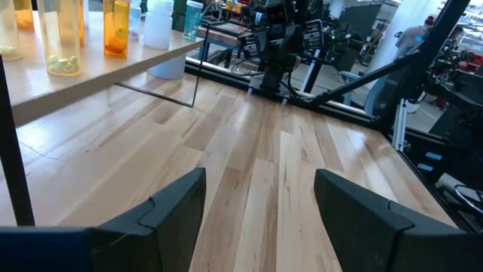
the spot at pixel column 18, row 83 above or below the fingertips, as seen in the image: above
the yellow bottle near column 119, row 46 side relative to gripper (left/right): left
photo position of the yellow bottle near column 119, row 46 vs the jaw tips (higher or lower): higher
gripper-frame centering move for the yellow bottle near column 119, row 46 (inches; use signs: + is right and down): -5.5, -2.3
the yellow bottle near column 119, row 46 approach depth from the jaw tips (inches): 6.7
